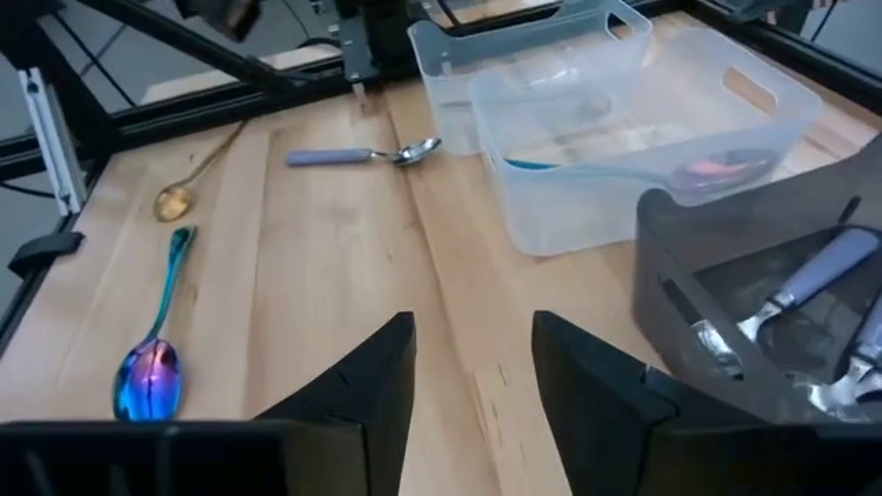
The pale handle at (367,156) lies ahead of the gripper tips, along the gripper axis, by 340 mm.
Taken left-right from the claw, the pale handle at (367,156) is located 80 mm to the left.
